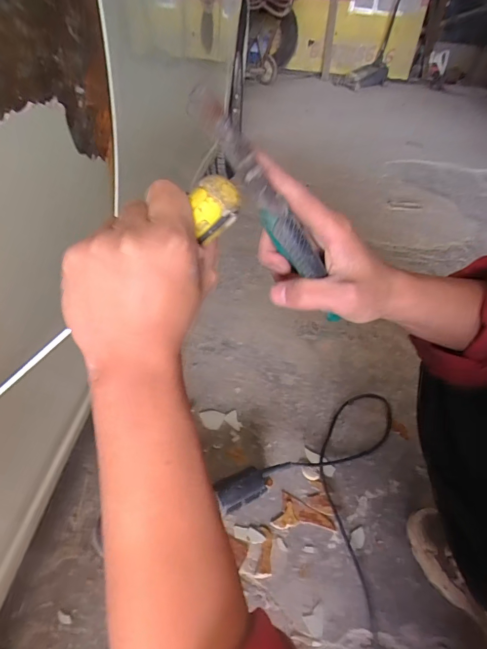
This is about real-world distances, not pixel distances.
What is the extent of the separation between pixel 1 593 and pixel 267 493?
0.440 m

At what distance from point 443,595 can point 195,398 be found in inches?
22.22

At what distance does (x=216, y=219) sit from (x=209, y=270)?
0.036 metres

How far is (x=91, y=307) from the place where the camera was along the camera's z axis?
0.222m

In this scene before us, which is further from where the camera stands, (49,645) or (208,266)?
(49,645)

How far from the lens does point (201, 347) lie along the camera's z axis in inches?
39.61

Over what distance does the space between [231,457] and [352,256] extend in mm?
592

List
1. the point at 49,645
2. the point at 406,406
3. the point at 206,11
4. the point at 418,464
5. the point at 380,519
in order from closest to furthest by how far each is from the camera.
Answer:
the point at 49,645 < the point at 380,519 < the point at 418,464 < the point at 406,406 < the point at 206,11

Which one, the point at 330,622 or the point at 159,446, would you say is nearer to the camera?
the point at 159,446

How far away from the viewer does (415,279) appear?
320 millimetres

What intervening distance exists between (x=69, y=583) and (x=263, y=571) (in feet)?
0.985

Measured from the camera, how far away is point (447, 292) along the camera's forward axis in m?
0.326

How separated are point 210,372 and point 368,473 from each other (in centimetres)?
41.3

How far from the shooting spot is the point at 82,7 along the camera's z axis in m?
0.314

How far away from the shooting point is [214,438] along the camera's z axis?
2.663ft

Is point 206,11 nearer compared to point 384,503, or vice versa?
point 384,503

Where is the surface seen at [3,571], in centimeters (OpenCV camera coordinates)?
(-37.2, 38.2, 60.3)

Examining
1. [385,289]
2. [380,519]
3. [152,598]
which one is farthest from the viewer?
[380,519]

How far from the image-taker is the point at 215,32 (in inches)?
74.83

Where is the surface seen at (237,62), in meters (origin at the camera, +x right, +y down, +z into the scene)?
(-0.023, -1.040, 1.545)

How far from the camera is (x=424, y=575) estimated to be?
635mm

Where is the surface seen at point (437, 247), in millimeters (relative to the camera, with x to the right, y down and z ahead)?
(750, -296, 1504)

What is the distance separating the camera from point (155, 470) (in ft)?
0.701
